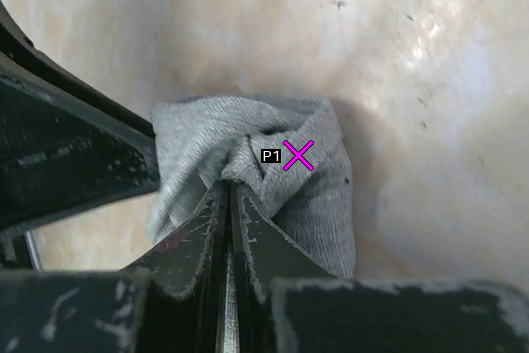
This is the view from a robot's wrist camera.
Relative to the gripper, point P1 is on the right.
